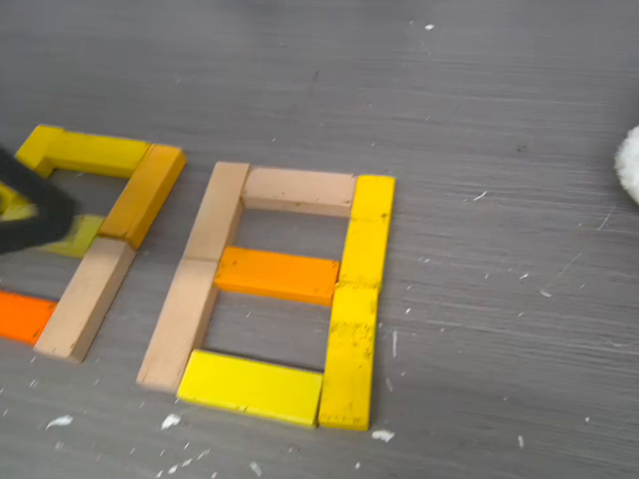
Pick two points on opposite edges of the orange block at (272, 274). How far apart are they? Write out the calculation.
Physical span ≈ 8.5 cm
Opposite edges: (219, 266), (335, 284)
Span in pixels = √((335 − 219)² + (284 − 266)²) = 117 px
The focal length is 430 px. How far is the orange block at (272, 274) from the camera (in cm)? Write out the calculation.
Distance from the camera = focal length × physical span ÷ span in pixels = 430 × 8.5 ÷ 117 = 31.2 cm
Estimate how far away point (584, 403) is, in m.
0.251
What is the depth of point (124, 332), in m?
0.303
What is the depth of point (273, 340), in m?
0.291
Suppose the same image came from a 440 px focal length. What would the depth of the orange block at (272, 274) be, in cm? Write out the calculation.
Distance from the camera = focal length × physical span ÷ span in pixels = 440 × 8.5 ÷ 117 = 32.0 cm
